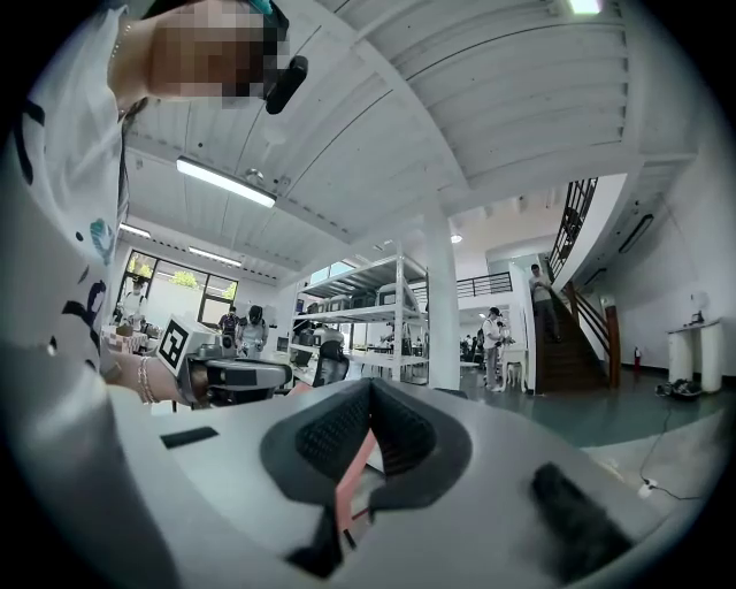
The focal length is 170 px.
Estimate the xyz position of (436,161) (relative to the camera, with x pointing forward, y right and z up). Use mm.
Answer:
(1488, 657, 1370)

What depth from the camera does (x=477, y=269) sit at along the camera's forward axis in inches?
264.11

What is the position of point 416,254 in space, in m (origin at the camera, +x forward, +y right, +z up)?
(5.854, 1.527, 1.366)

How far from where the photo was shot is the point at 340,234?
275.7 centimetres

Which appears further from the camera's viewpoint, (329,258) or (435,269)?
(329,258)

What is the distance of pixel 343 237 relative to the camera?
279.1cm

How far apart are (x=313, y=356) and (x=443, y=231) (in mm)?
2871

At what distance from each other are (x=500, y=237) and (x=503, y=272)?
143.7 cm

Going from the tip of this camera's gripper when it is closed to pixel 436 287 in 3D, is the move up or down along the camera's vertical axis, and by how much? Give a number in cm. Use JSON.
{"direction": "up", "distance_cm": 12.3}

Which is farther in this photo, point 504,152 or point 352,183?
point 352,183

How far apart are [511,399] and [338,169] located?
3885mm

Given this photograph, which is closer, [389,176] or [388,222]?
[389,176]

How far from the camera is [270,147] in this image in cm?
113.2

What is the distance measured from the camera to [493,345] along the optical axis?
2746 mm

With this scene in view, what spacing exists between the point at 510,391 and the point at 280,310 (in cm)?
619.7

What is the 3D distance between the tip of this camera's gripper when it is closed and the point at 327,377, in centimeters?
153.4

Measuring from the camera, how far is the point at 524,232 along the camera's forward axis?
539.9 cm

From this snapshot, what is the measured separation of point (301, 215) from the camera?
226.6 centimetres

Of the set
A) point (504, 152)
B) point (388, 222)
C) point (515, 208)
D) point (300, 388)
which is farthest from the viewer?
point (515, 208)

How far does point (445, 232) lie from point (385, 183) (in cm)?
90.9

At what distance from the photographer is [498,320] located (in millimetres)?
2864

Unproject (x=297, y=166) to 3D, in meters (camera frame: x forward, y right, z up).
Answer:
(1.594, -0.836, 1.422)

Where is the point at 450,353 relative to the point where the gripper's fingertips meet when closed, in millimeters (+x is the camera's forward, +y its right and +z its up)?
(1270, 667, -454)

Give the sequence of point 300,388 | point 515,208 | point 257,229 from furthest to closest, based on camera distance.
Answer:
point 515,208
point 257,229
point 300,388

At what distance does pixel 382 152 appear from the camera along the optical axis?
1.453 meters

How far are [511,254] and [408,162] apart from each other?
751.4 cm

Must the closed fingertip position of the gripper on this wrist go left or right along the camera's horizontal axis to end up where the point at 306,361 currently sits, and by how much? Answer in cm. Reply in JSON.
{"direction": "left", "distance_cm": 121.8}
